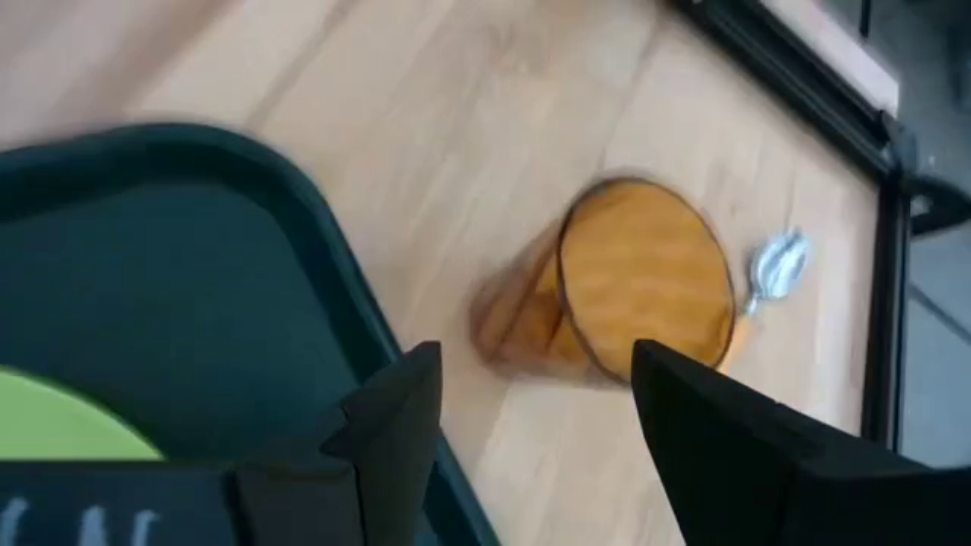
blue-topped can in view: False
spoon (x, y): [777, 266]
